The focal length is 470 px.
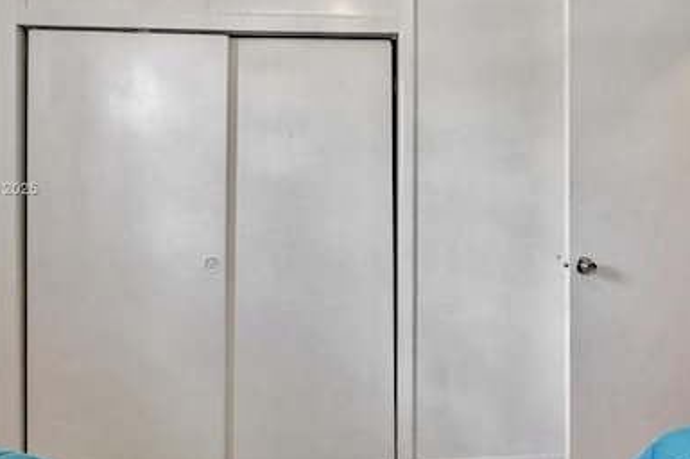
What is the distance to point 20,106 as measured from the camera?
6.19 feet

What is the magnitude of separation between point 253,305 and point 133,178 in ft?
2.25

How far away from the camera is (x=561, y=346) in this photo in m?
1.91

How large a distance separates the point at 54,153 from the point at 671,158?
2372mm

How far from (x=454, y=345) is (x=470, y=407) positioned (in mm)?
265

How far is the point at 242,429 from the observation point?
203cm

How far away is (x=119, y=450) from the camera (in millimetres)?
2006

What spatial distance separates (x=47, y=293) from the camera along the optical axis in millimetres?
1951

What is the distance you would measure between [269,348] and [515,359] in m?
1.00

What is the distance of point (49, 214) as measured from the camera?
1920 mm

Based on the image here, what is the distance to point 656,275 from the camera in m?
1.73

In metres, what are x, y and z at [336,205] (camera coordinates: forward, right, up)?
(1.93, -0.03, 0.11)

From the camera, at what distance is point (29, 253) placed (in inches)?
76.2

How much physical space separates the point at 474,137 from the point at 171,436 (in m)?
1.69

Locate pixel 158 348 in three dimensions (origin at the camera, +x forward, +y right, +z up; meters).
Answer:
(1.96, -0.72, -0.46)

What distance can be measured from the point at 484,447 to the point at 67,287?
1.77 m

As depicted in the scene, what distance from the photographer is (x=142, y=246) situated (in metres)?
1.93

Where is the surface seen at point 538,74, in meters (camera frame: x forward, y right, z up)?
(1.82, 0.80, 0.64)
